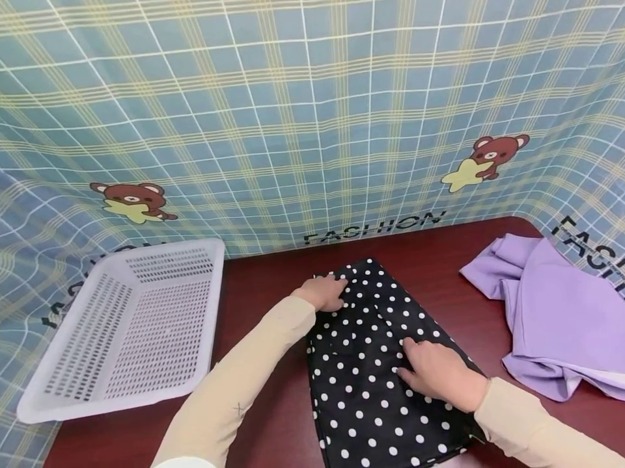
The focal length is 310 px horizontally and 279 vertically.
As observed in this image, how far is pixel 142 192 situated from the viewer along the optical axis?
52.5 cm

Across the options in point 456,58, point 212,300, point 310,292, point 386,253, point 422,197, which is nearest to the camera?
point 456,58

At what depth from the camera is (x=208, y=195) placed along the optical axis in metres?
0.539

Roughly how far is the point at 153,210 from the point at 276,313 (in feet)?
1.053

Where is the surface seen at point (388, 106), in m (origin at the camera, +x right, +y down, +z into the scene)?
(0.108, -0.200, 0.425)

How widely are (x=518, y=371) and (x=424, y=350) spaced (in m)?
0.192

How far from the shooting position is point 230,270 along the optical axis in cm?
77.0

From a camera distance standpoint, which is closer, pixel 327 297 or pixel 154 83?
pixel 154 83

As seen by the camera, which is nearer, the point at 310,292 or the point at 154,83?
the point at 154,83

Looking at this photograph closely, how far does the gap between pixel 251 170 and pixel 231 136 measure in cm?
6.9

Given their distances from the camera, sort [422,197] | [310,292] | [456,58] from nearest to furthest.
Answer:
[456,58], [310,292], [422,197]

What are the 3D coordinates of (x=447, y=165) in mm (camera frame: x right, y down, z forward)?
(245, -138, 536)

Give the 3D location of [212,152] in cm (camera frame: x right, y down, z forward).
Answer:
(-14.6, -13.1, 45.9)

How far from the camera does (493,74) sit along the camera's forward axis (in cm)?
39.4

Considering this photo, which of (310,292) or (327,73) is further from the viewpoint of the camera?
(310,292)

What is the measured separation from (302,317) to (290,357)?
0.170 metres

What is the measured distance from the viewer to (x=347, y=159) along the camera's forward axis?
1.615 ft

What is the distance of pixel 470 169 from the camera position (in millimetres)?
557

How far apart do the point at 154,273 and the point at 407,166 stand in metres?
0.593

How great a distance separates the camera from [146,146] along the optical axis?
0.440 m

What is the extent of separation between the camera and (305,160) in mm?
482

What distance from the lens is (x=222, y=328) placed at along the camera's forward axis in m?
0.632

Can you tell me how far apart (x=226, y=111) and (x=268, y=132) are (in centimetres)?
5.9
